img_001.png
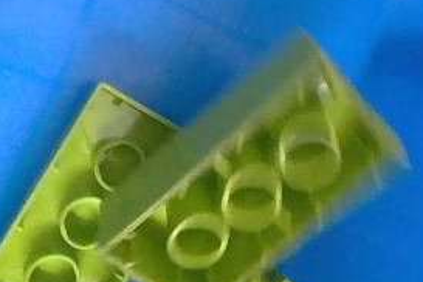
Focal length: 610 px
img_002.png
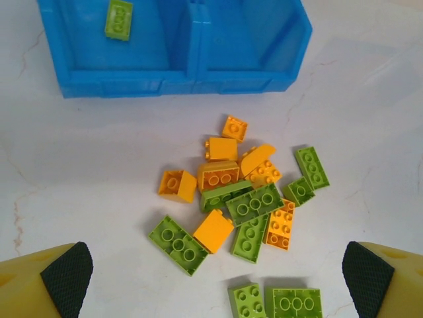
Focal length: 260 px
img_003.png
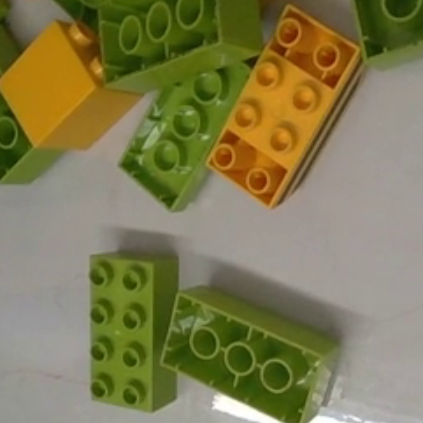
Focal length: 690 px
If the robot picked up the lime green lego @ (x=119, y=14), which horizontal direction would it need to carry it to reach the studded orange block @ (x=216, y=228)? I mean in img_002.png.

right

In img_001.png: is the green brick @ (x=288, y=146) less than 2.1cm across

Nope.

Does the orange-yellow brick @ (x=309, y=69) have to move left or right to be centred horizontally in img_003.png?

left

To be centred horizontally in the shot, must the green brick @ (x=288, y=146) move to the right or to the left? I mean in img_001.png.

left

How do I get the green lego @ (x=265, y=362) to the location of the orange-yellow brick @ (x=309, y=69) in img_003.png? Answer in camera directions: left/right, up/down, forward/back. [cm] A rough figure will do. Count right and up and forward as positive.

+2, +10, -2

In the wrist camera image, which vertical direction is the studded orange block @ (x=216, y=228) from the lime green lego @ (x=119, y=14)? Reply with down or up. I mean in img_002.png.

down

